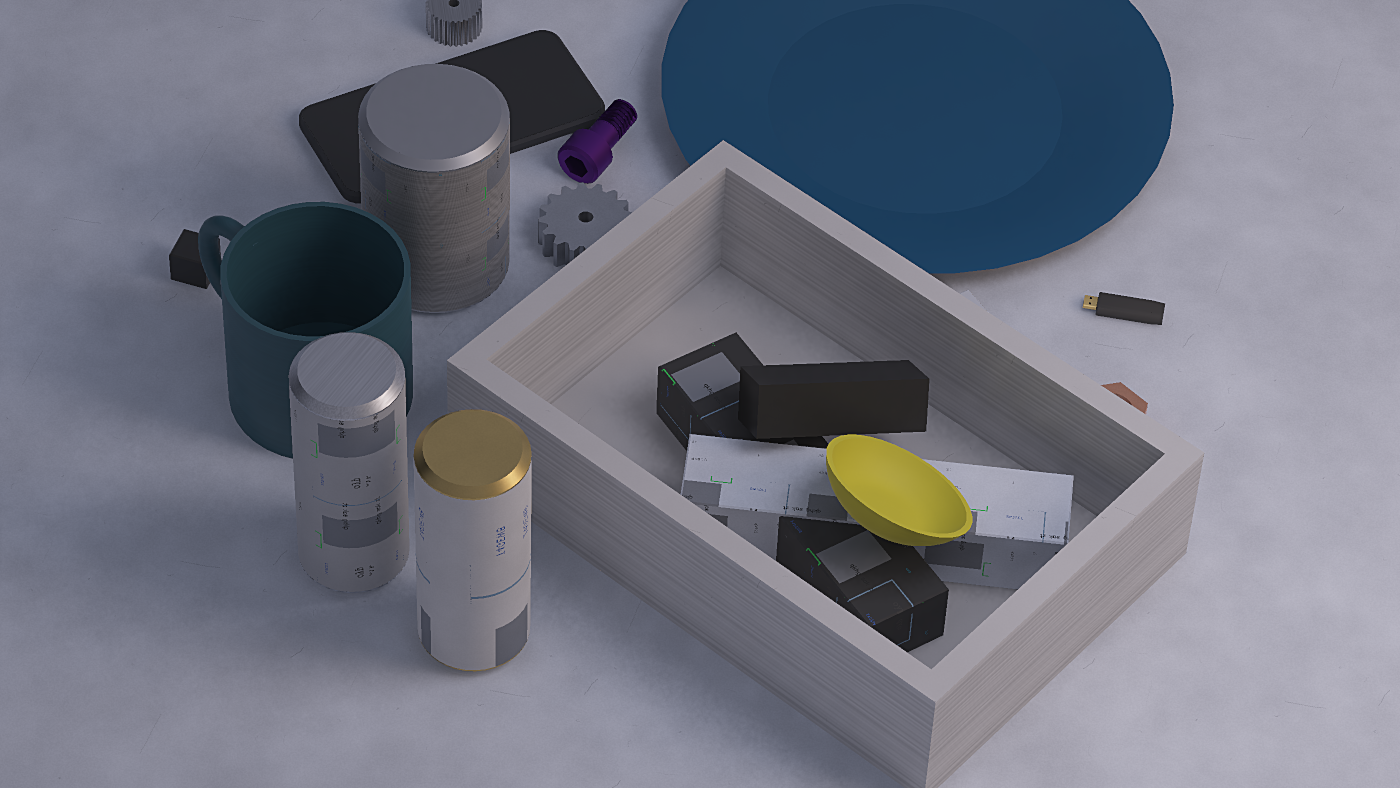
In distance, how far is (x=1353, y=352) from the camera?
2240mm

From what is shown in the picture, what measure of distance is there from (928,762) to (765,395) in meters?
0.201

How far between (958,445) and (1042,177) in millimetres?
188

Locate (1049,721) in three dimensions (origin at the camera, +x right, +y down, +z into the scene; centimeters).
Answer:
(16.3, 15.3, 208.1)

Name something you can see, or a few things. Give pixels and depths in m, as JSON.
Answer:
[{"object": "can", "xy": [440, 179], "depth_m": 2.159}, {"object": "mug", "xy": [302, 295], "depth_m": 2.208}]

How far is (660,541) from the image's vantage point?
81.74 inches

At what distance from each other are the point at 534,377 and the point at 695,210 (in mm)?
120

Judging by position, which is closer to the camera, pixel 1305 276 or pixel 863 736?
pixel 863 736

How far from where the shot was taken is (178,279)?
224.2cm

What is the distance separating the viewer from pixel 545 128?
2.313 meters

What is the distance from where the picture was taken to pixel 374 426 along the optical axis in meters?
2.026

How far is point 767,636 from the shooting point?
2059 mm

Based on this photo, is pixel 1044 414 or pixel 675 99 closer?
pixel 1044 414

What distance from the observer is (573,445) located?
6.836 feet

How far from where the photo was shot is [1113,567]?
6.824 ft

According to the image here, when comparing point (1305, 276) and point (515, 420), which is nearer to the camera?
point (515, 420)

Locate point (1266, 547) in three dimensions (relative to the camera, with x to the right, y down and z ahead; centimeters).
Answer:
(27.4, 7.4, 215.4)

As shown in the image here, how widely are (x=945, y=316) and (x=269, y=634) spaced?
0.359 metres
